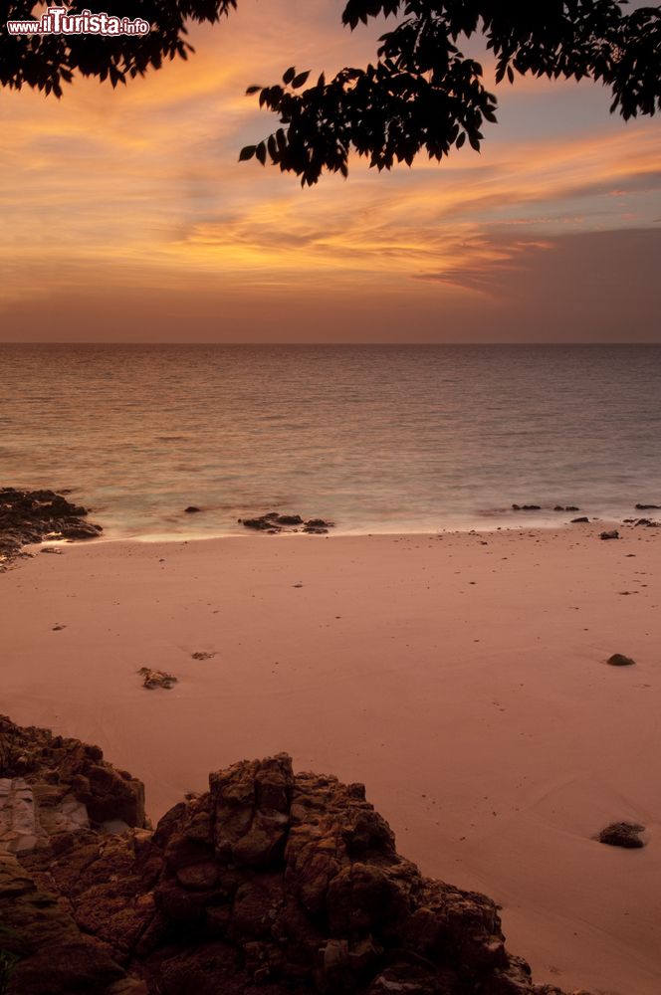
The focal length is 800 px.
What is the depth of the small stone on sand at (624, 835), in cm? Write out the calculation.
Edge pixels: (597, 833), (645, 841)
True span ≈ 34.1 cm
Span in the image = sqrt((645 - 597)^2 + (841 - 833)^2) = 49 px
Distance from the camera = focal length * true span / span in the image = 800 * 34.1 / 49 = 556.7 cm
